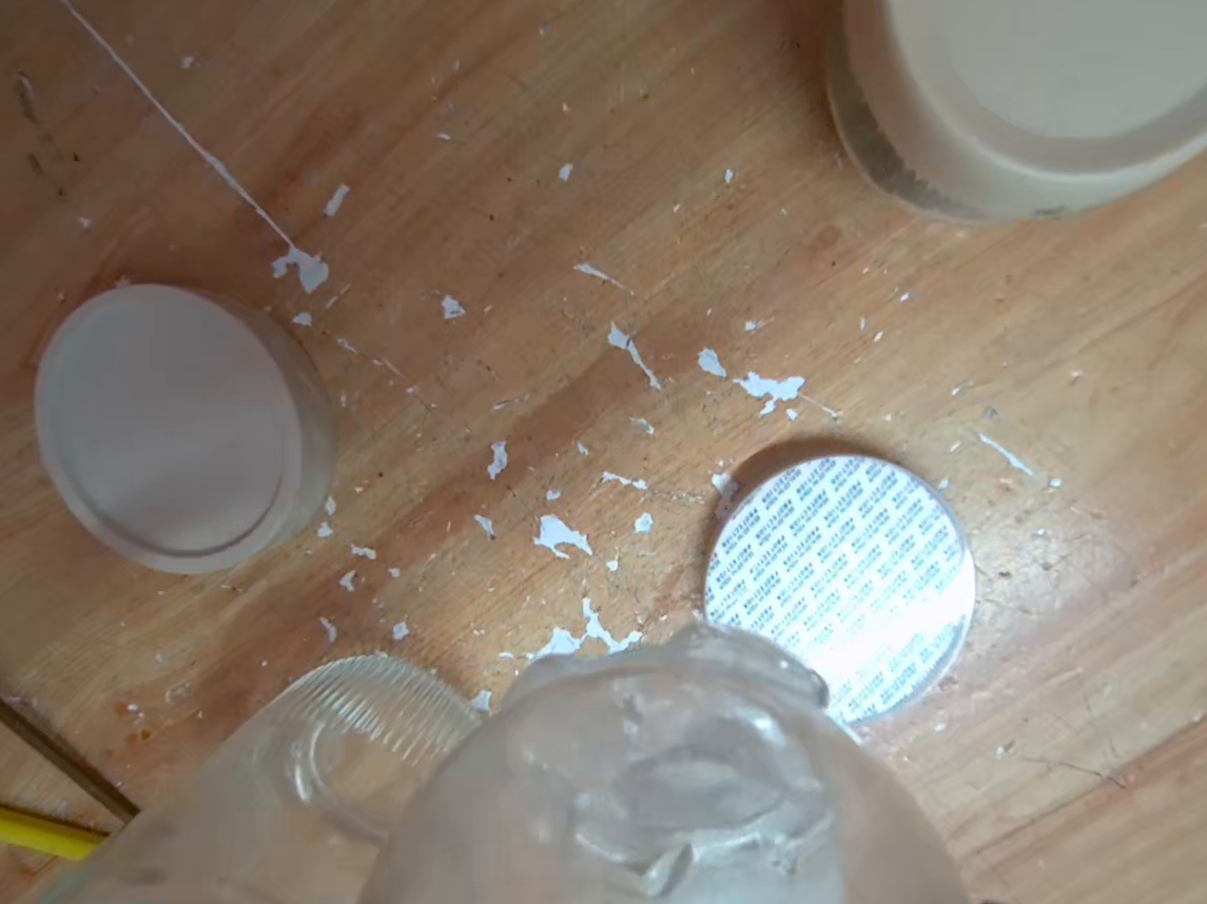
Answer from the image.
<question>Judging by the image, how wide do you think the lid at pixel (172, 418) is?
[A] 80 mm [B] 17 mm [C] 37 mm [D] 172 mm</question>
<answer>[A]</answer>
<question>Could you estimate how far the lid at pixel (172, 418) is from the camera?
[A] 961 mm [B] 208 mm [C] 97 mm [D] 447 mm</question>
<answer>[B]</answer>
